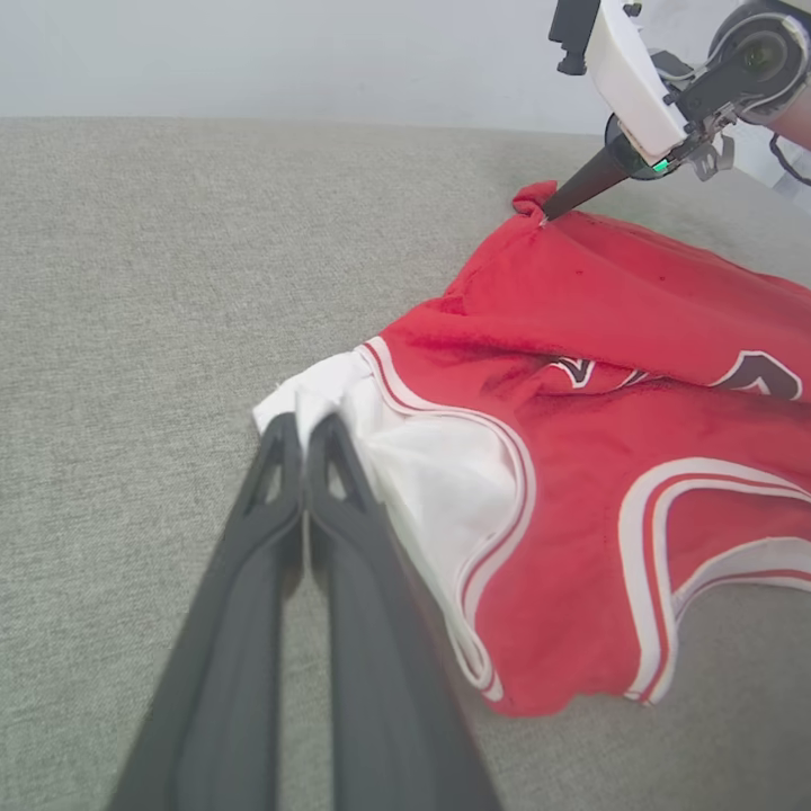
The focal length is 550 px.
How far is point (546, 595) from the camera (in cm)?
19.3
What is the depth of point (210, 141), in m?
0.367
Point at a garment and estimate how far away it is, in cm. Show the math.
Pixel: (645, 437)
Opposite edges: (483, 243), (758, 583)
Apparent span = √((758 − 483)² + (583 − 243)²) = 437 px
Real span ≈ 21.1 cm
Depth = focal length × real span / apparent span = 550 × 21.1 / 437 = 26.6 cm
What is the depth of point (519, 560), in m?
0.197
